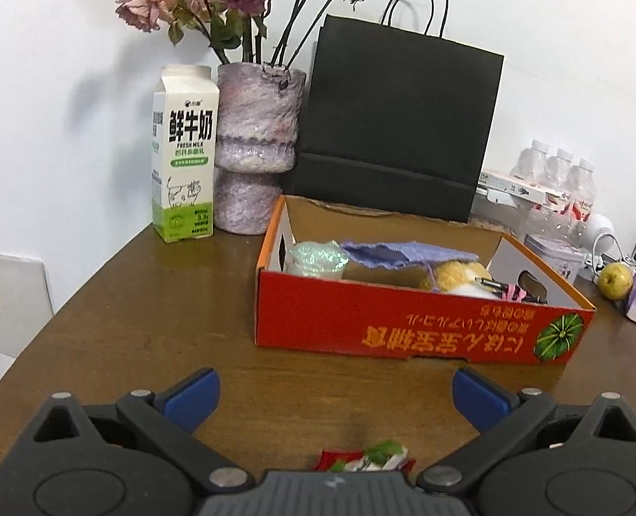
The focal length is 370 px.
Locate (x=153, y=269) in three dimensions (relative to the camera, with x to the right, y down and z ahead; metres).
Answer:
(-0.187, 0.011, 0.385)

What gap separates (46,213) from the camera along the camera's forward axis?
23.96 inches

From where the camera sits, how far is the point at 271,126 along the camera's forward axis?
446 mm

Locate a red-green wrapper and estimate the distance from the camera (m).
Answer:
(367, 459), 0.161 m

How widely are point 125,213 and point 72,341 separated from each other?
422 millimetres

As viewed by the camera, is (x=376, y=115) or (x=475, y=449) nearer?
(x=475, y=449)

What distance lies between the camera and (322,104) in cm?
45.0

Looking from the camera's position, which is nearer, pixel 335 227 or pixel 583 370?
pixel 583 370

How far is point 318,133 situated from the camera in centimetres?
46.4

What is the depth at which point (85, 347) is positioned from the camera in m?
0.25

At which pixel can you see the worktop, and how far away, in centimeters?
(142, 326), 28.9 centimeters

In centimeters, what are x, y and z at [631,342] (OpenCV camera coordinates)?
(45.3, 11.4, 37.2)

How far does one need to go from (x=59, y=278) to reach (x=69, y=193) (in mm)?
205

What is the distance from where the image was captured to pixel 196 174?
17.49 inches

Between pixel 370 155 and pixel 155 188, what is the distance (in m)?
0.29

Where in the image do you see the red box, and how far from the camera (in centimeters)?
[416,326], 28.0 centimeters

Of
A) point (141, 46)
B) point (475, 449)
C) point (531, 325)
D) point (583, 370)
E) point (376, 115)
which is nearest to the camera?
point (475, 449)

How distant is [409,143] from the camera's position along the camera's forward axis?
0.46m

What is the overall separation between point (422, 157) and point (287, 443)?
0.40 m

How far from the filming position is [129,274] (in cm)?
36.8
